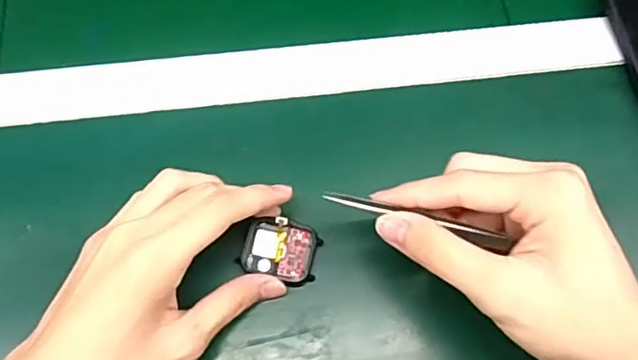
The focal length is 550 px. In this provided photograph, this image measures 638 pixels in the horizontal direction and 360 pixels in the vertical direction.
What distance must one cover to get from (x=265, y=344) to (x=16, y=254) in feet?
0.92

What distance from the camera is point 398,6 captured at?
493 millimetres

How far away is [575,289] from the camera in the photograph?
9.80 inches

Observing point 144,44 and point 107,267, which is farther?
point 144,44

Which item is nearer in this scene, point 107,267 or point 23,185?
point 107,267

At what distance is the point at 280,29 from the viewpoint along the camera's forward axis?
19.51 inches

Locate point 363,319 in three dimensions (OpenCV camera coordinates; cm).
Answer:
(2.7, 8.5, 33.6)

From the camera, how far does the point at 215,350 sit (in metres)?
0.33

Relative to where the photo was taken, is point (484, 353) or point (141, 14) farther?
point (141, 14)

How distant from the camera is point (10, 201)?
1.589ft

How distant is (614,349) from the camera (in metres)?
0.25

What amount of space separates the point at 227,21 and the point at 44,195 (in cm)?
23.0

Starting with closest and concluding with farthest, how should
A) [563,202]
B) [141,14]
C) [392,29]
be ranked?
[563,202]
[141,14]
[392,29]

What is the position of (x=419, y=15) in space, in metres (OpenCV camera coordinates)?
(0.090, -0.146, 0.492)

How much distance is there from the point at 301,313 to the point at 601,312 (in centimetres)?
16.4

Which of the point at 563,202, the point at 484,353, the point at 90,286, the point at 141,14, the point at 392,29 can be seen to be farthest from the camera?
the point at 392,29

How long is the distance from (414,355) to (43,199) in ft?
1.20

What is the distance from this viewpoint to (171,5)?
18.16 inches

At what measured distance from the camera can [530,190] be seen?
0.841 feet

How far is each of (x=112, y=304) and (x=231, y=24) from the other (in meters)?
0.29

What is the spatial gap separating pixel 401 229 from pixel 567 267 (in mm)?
79

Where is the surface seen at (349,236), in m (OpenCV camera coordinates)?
(0.020, 0.036, 0.359)

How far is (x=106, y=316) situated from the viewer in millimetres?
277
